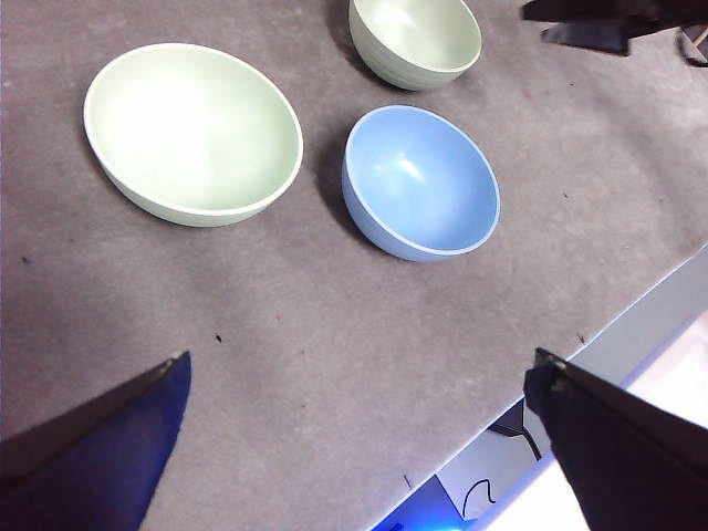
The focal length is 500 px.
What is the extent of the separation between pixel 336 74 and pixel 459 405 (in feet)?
1.063

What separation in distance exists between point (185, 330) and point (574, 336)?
33.8cm

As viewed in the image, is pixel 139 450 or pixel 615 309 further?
pixel 615 309

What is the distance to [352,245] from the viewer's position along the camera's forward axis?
41.0cm

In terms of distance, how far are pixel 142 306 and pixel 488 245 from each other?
0.300 m

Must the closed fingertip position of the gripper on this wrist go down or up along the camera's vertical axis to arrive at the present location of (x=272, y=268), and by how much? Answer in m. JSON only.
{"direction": "up", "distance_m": 0.028}

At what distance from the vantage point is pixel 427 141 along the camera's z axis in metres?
0.444

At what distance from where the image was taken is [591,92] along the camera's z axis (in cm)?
65.3

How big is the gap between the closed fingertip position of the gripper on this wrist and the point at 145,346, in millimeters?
237

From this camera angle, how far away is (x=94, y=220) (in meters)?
0.337

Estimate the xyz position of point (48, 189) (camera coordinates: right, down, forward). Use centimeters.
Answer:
(-20.8, -5.1, 33.4)

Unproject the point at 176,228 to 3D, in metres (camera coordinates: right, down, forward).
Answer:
(-0.132, -0.027, 0.358)

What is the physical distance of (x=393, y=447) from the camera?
0.274 ft

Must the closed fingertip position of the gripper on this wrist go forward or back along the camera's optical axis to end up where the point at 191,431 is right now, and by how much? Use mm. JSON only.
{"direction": "forward", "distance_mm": 183}

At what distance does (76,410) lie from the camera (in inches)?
3.28

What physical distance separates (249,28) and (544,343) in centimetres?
39.2

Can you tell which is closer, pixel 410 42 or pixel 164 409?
pixel 164 409

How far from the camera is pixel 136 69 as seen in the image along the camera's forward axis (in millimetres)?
342

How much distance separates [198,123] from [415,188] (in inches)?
7.43

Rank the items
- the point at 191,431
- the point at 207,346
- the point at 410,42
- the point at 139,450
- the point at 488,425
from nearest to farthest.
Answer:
the point at 139,450
the point at 191,431
the point at 207,346
the point at 488,425
the point at 410,42

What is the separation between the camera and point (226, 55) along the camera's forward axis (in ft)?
1.209

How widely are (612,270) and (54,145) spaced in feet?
1.670

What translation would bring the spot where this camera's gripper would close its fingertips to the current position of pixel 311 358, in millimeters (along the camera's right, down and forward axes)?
(-37, 36, 231)

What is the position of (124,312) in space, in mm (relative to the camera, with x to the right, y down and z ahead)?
(-151, 29, 320)

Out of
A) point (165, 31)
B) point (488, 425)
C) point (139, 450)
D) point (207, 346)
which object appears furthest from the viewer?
point (165, 31)

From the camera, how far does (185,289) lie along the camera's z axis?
0.341 metres

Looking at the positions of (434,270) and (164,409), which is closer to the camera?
(164,409)
